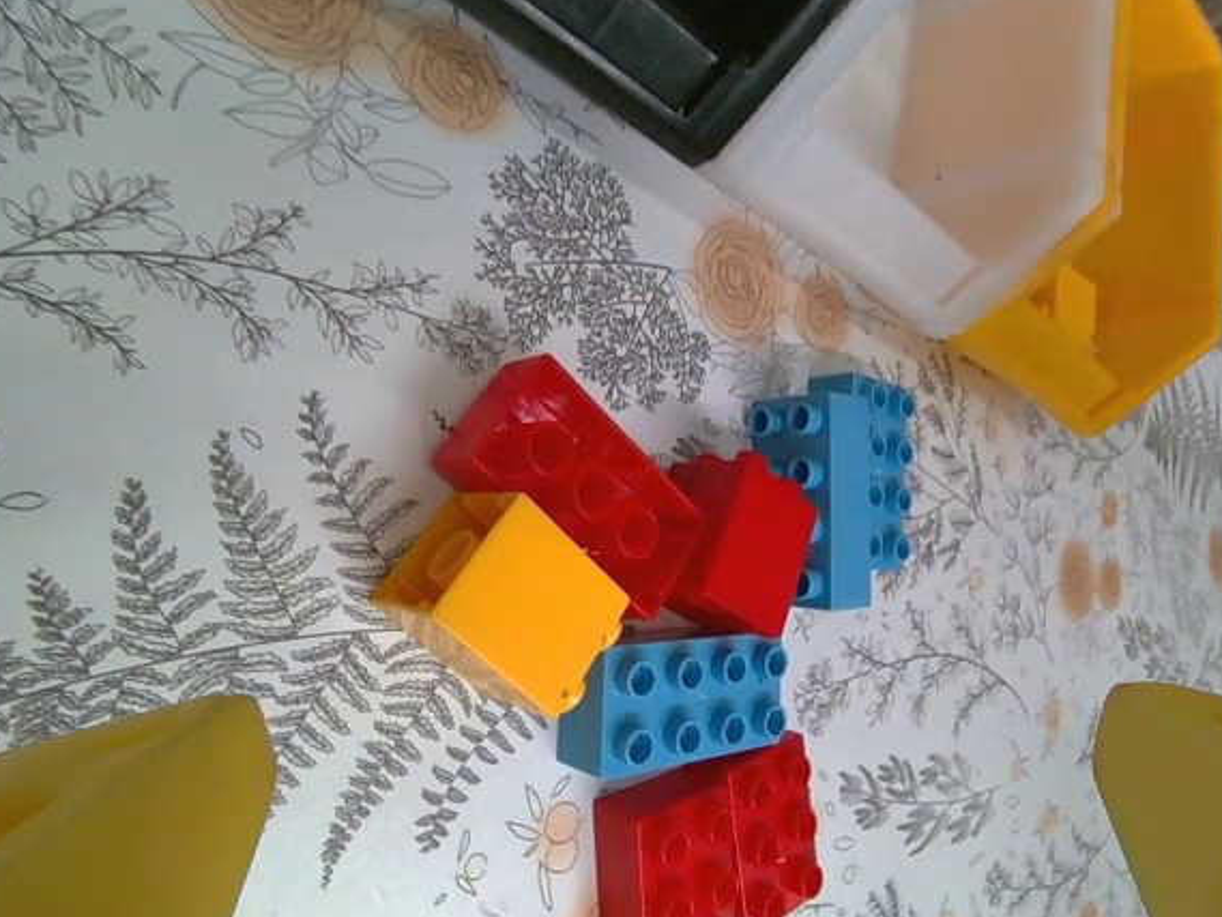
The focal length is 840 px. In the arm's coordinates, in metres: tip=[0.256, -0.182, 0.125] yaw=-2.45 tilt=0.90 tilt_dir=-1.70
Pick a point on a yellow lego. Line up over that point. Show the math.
Yellow lego: pixel (503, 598)
Going straight down, the gripper lands at: (323, 635)
Error right in the image ≈ 0.025 m
Error up in the image ≈ 0.008 m
Image right, in the arm's axes = (cos(yaw), sin(yaw)) = (cos(-2.45), sin(-2.45)) = (-0.770, -0.638)
Image up, in the arm's axes = (-sin(yaw), cos(yaw)) = (0.638, -0.770)
Move = error right × image right + error up × image up = 0.025 × (-0.770, -0.638) + 0.008 × (0.638, -0.770) = (-0.014, -0.022) m
Target = tip + move = (0.256, -0.182) + (-0.014, -0.022) = (0.242, -0.204) m
Distance to move = √((-0.014)² + (-0.022)²) = 0.026 m
Lined up before the move (within 0.02 m)? 0.026 ≥ 0.02, so no
